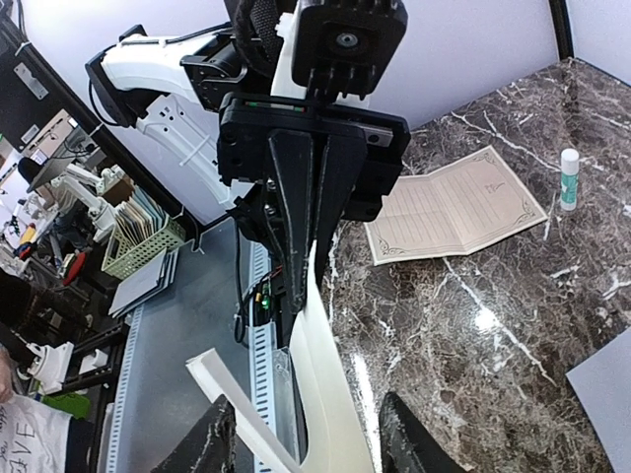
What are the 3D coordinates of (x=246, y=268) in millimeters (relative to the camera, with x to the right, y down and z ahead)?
(-112, 59, 630)

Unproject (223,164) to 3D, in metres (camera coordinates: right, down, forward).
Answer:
(-0.046, -0.041, 0.181)

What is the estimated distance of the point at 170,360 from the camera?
579mm

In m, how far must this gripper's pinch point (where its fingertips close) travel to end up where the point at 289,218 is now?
0.078

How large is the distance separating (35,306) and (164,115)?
8.331 feet

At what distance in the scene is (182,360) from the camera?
0.563 metres

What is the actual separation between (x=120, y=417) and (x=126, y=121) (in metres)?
0.556

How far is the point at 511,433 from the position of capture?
0.833 ft

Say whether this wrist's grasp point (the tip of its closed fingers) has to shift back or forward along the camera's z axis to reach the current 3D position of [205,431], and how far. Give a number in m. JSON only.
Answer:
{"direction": "back", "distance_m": 0.023}

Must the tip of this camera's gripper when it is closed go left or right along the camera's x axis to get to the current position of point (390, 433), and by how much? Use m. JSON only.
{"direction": "right", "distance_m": 0.022}

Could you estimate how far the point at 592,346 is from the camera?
0.255 meters

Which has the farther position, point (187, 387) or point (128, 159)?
point (128, 159)

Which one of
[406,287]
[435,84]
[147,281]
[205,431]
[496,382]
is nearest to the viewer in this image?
[205,431]

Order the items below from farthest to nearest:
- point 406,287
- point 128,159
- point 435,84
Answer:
point 128,159, point 435,84, point 406,287

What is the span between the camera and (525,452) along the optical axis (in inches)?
9.18

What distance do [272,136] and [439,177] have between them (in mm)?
444

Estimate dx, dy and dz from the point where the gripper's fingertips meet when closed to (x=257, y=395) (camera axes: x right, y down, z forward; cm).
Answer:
(-6.8, 17.0, 34.2)

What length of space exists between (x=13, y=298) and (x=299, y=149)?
9.170 ft

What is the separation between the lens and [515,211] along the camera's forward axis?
0.406 metres

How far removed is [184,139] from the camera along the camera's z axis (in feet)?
1.436

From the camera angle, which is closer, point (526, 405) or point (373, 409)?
point (526, 405)

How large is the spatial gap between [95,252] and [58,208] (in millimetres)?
659

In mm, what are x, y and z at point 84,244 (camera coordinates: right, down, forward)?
(-2233, 75, 2903)

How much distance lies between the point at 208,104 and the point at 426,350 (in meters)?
0.347

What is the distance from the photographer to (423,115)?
651 mm

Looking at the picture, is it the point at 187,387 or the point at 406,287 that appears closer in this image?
the point at 406,287

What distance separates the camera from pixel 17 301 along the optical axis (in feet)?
6.087
